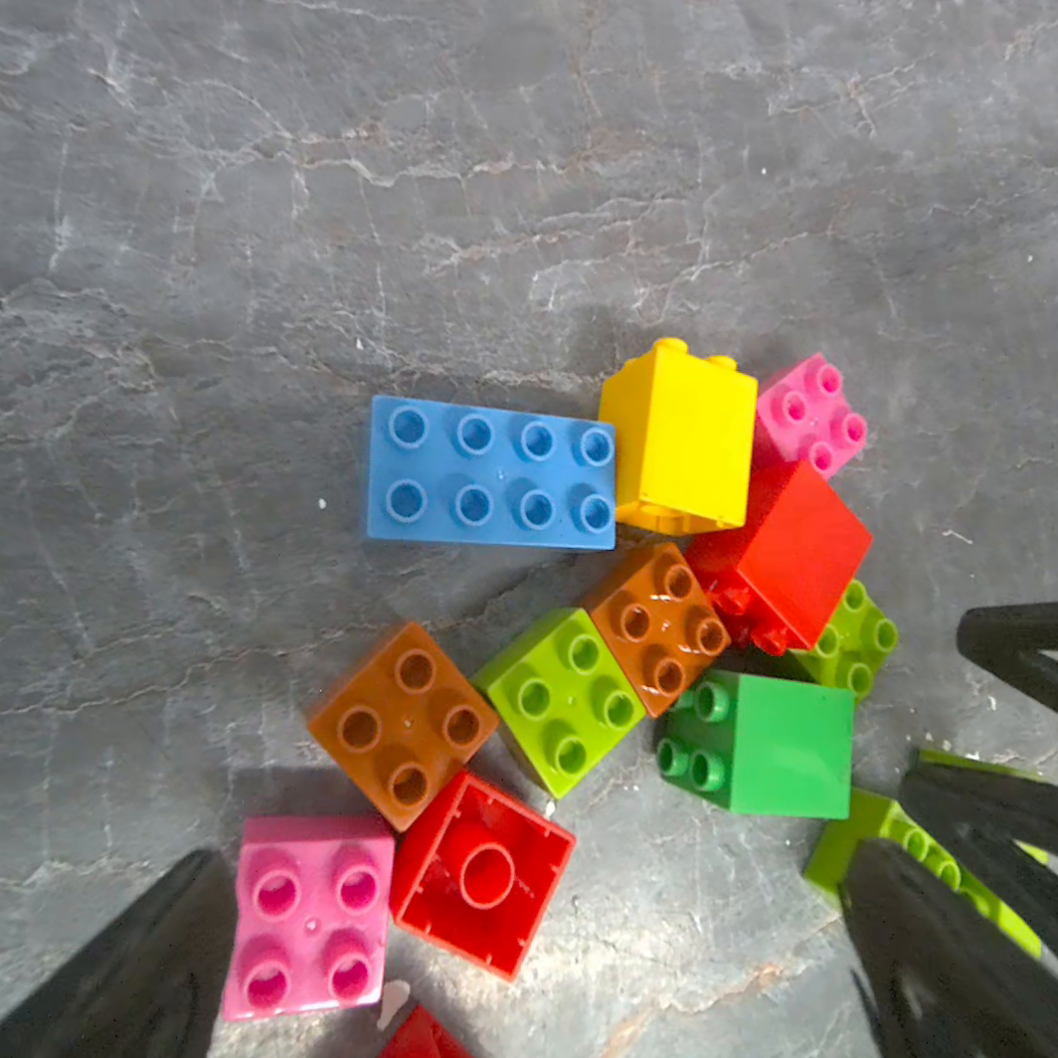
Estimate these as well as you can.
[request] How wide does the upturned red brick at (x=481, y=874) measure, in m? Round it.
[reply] 0.04
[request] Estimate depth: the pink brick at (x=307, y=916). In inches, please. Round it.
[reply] 5
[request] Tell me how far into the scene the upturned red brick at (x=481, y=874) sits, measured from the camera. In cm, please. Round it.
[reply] 15
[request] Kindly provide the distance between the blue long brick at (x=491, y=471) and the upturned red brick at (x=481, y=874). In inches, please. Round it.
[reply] 3
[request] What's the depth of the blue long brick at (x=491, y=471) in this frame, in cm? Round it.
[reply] 16
